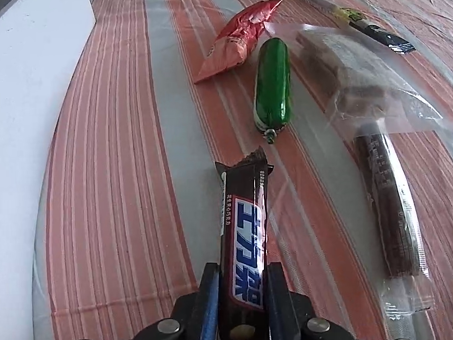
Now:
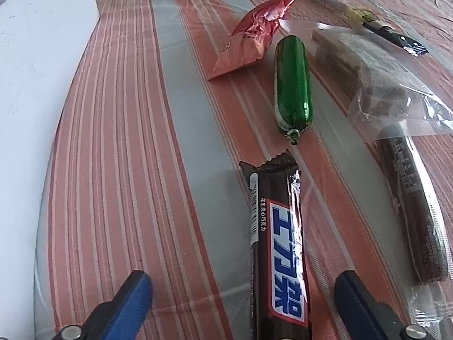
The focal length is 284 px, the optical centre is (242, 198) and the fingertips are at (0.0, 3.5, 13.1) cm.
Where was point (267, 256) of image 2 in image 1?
[230, 247]
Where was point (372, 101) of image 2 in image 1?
[349, 100]
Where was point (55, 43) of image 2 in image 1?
[51, 51]
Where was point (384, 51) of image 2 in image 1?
[368, 50]
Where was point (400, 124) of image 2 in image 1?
[377, 122]
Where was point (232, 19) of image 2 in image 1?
[221, 21]
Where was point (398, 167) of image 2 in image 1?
[373, 164]
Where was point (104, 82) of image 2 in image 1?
[99, 86]
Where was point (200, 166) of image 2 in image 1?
[183, 165]
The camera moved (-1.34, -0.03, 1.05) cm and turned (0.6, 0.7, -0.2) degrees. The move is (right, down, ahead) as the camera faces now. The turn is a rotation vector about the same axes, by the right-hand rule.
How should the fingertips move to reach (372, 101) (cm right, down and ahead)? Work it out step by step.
In image 1: (349, 100)
Lens distortion: too large to triangulate
Estimated depth ≈ 14.6 cm
Right of the camera ≈ 7.6 cm
Down from the camera ≈ -5.7 cm
From the fingertips = (right, down, depth) - fingertips = (7.6, -5.7, 14.6) - (0.0, 3.5, 13.1) = (7.6, -9.2, 1.5) cm
Between the fingers? no
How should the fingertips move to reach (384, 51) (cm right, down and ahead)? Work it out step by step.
In image 1: (368, 50)
Lens distortion: too large to triangulate
Estimated depth ≈ 18.6 cm
Right of the camera ≈ 11.5 cm
Down from the camera ≈ -11.9 cm
From the fingertips = (right, down, depth) - fingertips = (11.5, -11.9, 18.6) - (0.0, 3.5, 13.1) = (11.5, -15.4, 5.5) cm
Between the fingers? no
